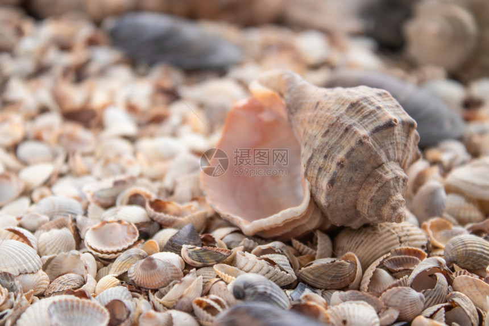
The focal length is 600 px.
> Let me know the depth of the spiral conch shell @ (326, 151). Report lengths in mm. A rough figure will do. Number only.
184
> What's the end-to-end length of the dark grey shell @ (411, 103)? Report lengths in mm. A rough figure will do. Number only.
64
